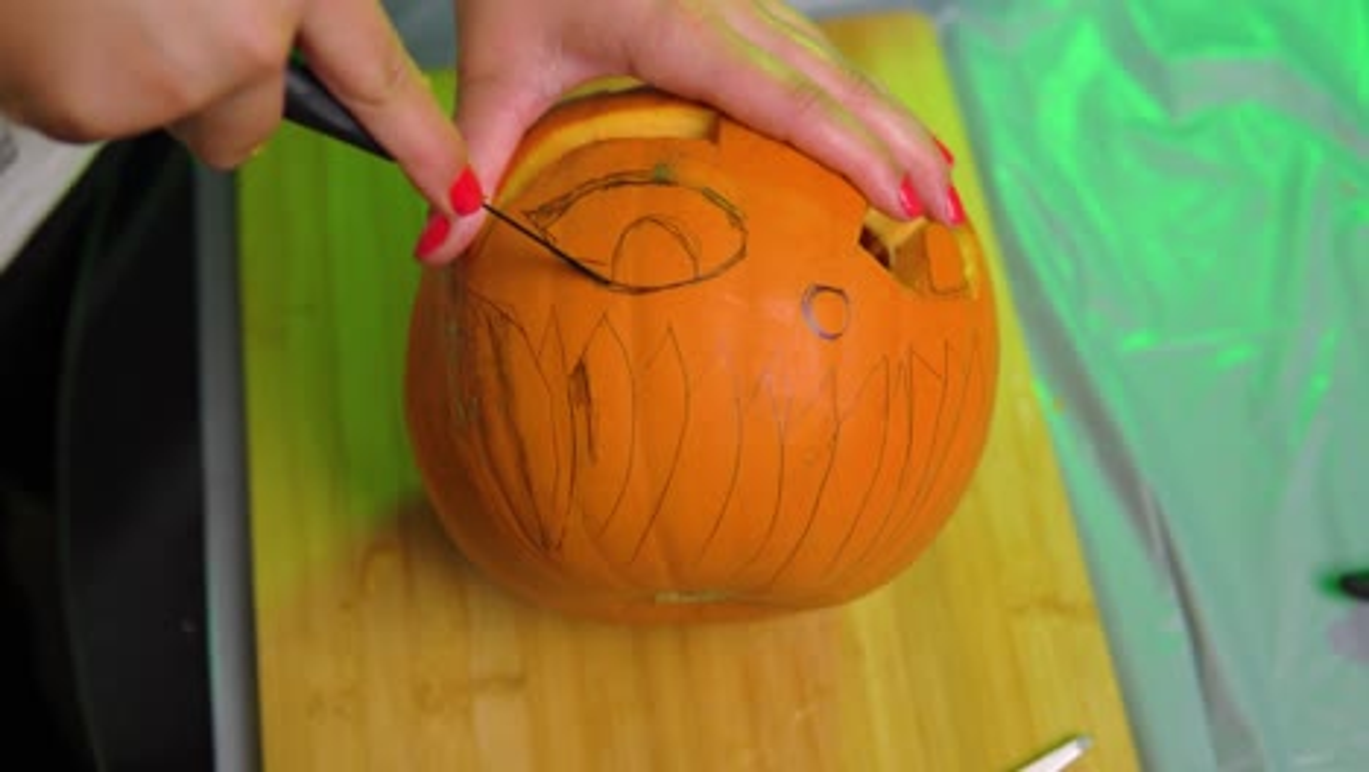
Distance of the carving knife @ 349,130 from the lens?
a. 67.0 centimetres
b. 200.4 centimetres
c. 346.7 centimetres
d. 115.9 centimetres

a. 67.0 centimetres

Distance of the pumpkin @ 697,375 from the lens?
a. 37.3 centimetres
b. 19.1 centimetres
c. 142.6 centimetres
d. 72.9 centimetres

d. 72.9 centimetres

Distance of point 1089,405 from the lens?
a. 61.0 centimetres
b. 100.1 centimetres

b. 100.1 centimetres

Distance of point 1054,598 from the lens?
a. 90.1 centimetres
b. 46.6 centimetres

a. 90.1 centimetres

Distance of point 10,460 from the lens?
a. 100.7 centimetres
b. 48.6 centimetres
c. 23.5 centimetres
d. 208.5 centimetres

a. 100.7 centimetres

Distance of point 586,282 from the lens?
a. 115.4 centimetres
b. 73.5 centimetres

b. 73.5 centimetres

